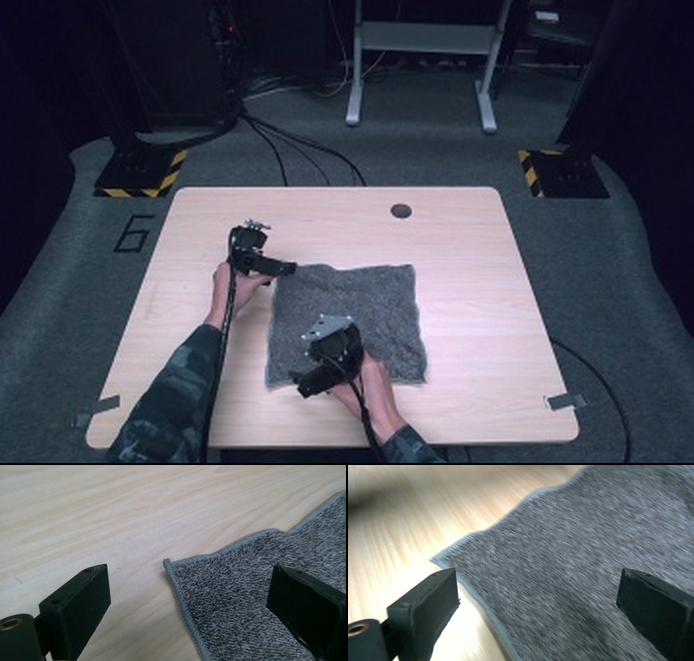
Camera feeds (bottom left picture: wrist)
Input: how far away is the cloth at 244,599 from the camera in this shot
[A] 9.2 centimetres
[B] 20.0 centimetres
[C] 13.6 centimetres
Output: C
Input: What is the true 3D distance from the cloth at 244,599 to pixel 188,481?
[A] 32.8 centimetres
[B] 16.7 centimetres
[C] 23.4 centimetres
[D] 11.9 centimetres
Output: D
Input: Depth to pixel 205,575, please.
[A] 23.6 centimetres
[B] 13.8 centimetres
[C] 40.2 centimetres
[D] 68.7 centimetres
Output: B
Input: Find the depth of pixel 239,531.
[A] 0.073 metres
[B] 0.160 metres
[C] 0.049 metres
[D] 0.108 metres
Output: B
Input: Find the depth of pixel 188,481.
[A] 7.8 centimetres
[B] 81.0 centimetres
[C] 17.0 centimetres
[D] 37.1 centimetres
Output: C
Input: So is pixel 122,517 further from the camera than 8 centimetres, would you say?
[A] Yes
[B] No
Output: A
